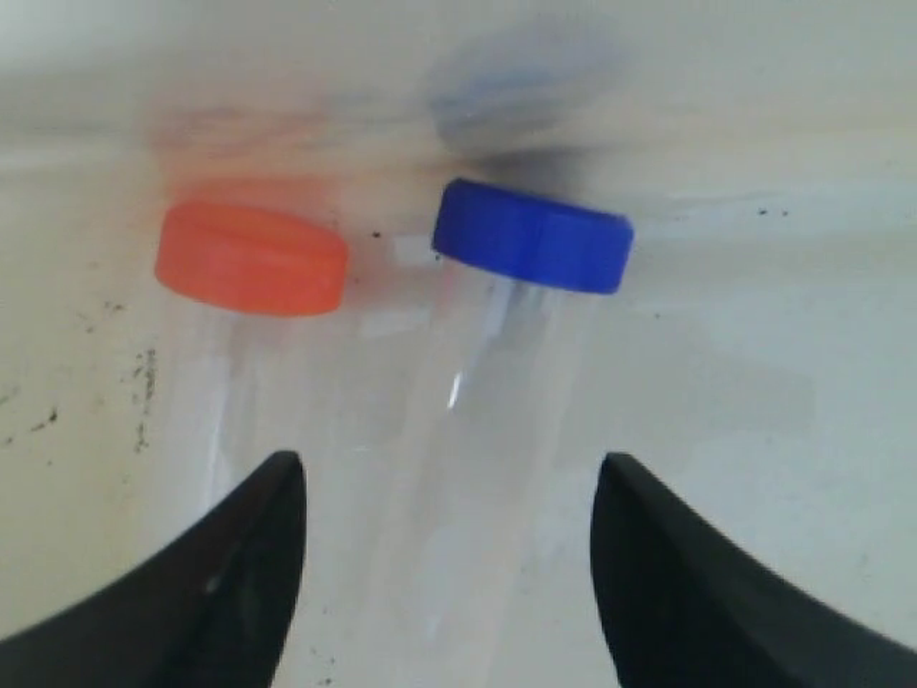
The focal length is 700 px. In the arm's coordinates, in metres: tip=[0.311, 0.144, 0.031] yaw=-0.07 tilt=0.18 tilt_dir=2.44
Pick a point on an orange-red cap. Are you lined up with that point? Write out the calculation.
Orange-red cap: pixel (227, 257)
Going straight down, the gripper lands at: (471, 435)
Error right in the picture ≈ -0.041 m
Error up in the picture ≈ 0.039 m
Picture right, in the arm's axes = (cos(yaw), sin(yaw)) = (cos(-0.07), sin(-0.07)) = (0.998, -0.070)
Picture up, in the arm's axes = (-sin(yaw), cos(yaw)) = (0.070, 0.998)
Move = error right * picture right + error up * picture up = -0.041 * (0.998, -0.070) + 0.039 * (0.070, 0.998) = (-0.038, 0.042) m
New position = tip + move = (0.311, 0.144) + (-0.038, 0.042) = (0.273, 0.186) m
Distance to move = sqrt((-0.038)^2 + 0.042^2) = 0.057 m
Lined up (within 0.02 m)? 0.057 >= 0.02, so no
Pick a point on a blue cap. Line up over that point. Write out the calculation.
Blue cap: pixel (507, 232)
Going straight down, the gripper lands at: (471, 435)
Error right in the picture ≈ 0.007 m
Error up in the picture ≈ 0.046 m
Picture right, in the arm's axes = (cos(yaw), sin(yaw)) = (cos(-0.07), sin(-0.07)) = (0.998, -0.070)
Picture up, in the arm's axes = (-sin(yaw), cos(yaw)) = (0.070, 0.998)
Move = error right * picture right + error up * picture up = 0.007 * (0.998, -0.070) + 0.046 * (0.070, 0.998) = (0.010, 0.045) m
New position = tip + move = (0.311, 0.144) + (0.010, 0.045) = (0.321, 0.189) m
Distance to move = sqrt(0.010^2 + 0.045^2) = 0.046 m
Lined up before the move (within 0.02 m)? 0.046 >= 0.02, so no
